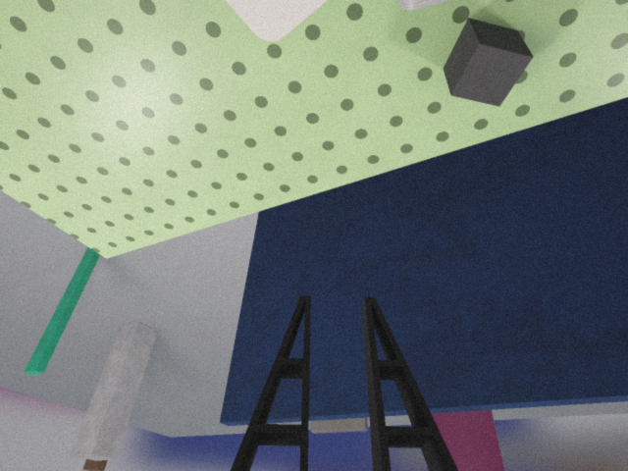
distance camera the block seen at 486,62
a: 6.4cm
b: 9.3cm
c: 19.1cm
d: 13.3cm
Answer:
c
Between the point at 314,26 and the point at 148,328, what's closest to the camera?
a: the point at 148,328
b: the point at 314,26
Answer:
b
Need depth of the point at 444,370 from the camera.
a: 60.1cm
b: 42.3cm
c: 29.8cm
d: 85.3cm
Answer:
b
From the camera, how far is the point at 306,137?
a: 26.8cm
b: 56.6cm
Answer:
a
